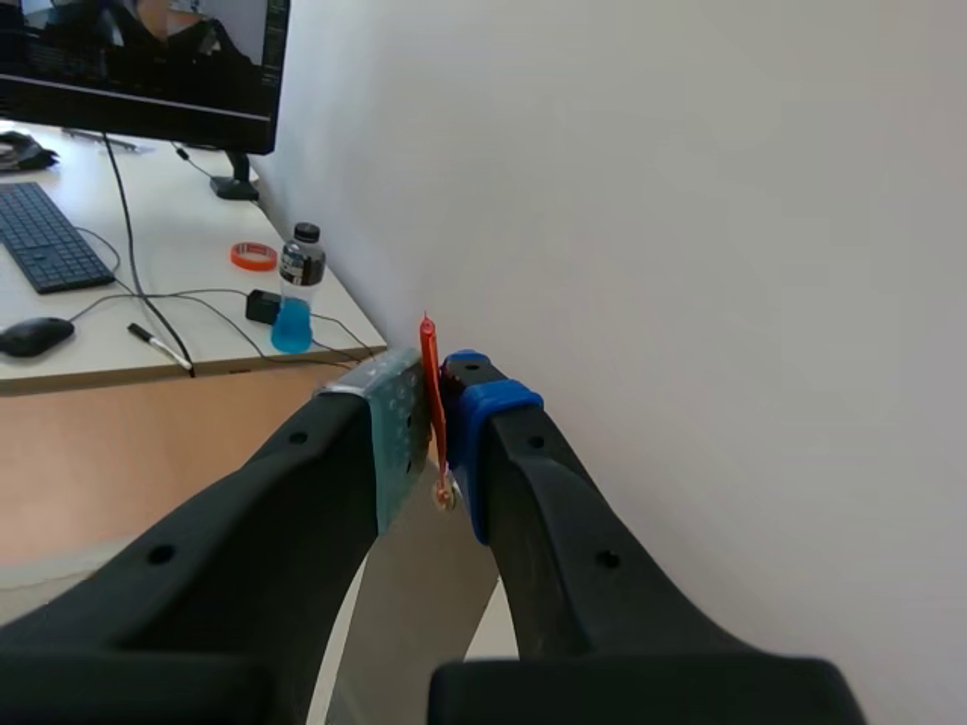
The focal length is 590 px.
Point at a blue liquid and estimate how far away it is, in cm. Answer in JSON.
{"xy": [293, 325], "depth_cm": 101.1}
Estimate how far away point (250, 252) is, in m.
1.236
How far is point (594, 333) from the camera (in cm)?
74.0
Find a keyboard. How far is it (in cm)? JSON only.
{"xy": [46, 245], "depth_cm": 103.4}
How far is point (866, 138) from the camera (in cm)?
48.4
